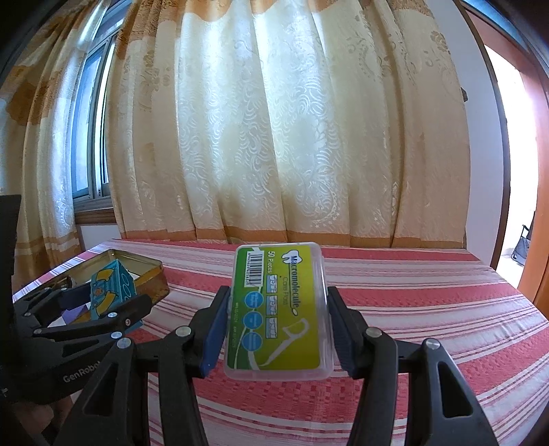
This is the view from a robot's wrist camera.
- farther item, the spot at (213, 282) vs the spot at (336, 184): The spot at (336, 184).
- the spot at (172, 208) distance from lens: 52.2 cm.
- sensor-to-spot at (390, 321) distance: 23.1 cm.
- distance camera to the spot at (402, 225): 44.3 cm.
